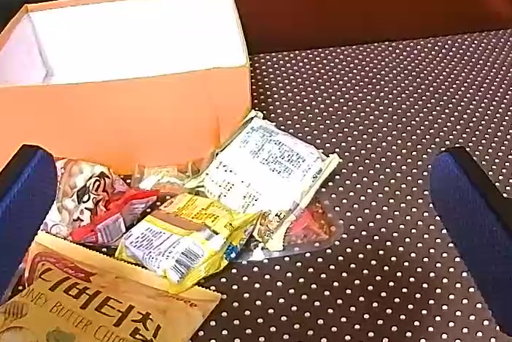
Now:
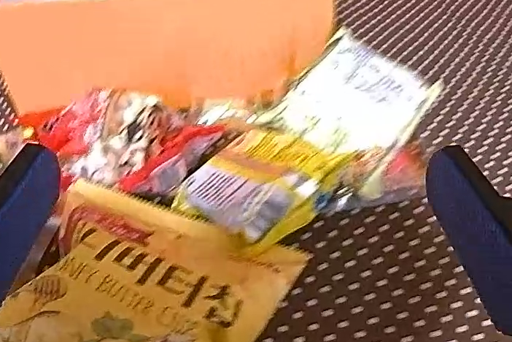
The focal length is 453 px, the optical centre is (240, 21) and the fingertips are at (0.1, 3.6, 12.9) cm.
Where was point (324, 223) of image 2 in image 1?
[236, 270]
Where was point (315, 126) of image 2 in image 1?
[229, 192]
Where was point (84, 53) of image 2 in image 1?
[45, 129]
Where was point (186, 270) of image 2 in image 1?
[117, 300]
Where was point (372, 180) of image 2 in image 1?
[276, 236]
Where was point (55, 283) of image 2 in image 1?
[20, 306]
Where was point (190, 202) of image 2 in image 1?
[128, 251]
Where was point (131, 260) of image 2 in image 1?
[76, 291]
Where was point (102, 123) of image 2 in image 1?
[58, 187]
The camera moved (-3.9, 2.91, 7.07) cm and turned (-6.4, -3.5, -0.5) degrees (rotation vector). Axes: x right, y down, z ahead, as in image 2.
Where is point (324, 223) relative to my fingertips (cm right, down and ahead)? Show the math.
In image 1: (236, 270)
Lens distortion: too large to triangulate
Depth by eye ≈ 28.7 cm
Right of the camera ≈ 5.8 cm
Down from the camera ≈ 14.0 cm
From the fingertips = (right, down, depth) - fingertips = (5.8, 14.0, 28.7) - (0.1, 3.6, 12.9) = (5.7, 10.4, 15.8) cm
Is that point where the fingertips would close? no
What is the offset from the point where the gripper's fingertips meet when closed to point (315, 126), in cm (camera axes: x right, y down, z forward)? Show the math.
In image 1: (229, 192)
Lens distortion: small
Corrected for the turn = (229, 192) rotated by (6.4, 3.5, 0.5) degrees = (255, 136)
Disparity in x = 255 - 315 = -60 px
Pixels from centre = 255 - 240 = 15 px
Depth = (focal length · move right - pixels from centre · move ahead) / disparity = (453 · (-3.9) - 15 · 7.07) / (-60) = (-1766.7 - 106.05) / (-60) = -1872.75 / (-60) = 31.2 cm
Right of the camera ≈ 5.3 cm
Down from the camera ≈ 7.5 cm
From the fingertips = (right, down, depth) - fingertips = (5.3, 7.5, 31.2) - (0.1, 3.6, 12.9) = (5.2, 3.9, 18.3) cm
Is that point where the fingertips would close? no
